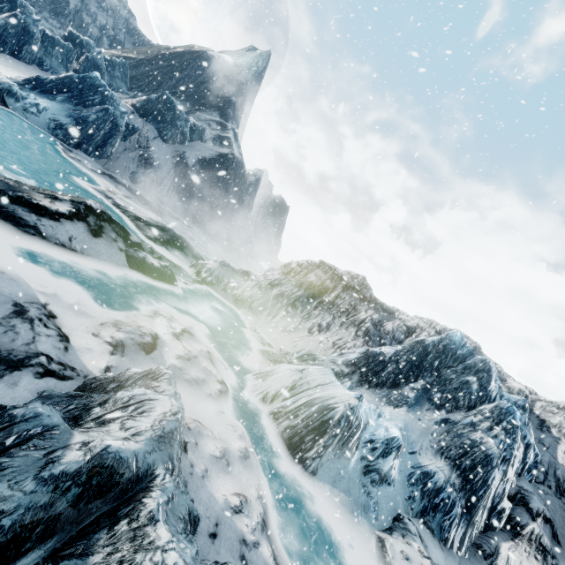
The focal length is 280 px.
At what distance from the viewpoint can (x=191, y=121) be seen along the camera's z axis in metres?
34.7

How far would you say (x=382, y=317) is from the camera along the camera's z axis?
15.4 metres

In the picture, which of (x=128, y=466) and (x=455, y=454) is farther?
(x=455, y=454)

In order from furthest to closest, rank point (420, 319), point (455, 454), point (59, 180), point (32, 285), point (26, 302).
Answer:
1. point (420, 319)
2. point (59, 180)
3. point (455, 454)
4. point (32, 285)
5. point (26, 302)

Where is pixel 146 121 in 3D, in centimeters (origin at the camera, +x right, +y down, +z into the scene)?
(-1470, -1737, 3045)

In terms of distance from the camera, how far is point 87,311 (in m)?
5.07

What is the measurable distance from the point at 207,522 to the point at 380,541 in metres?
3.70

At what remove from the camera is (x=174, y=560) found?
1.59 metres

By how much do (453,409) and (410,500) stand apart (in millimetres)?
4390

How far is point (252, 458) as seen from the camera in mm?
4602

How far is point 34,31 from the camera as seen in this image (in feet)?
91.7

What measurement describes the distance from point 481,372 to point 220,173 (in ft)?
107

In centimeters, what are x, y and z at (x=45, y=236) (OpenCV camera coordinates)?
(-524, -102, 625)

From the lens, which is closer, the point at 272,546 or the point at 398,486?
the point at 272,546

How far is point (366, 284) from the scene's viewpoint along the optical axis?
52.9 ft

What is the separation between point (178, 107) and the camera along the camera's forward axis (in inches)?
1275

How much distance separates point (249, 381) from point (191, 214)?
27.1m

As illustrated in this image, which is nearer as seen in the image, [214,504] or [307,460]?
[214,504]

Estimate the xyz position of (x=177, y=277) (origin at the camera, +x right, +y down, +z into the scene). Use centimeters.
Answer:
(-396, -18, 1062)

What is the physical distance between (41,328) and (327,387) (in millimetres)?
5730

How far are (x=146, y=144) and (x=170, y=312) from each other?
28.1m

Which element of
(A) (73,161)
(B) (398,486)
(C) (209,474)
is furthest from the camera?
(A) (73,161)

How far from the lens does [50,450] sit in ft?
6.16
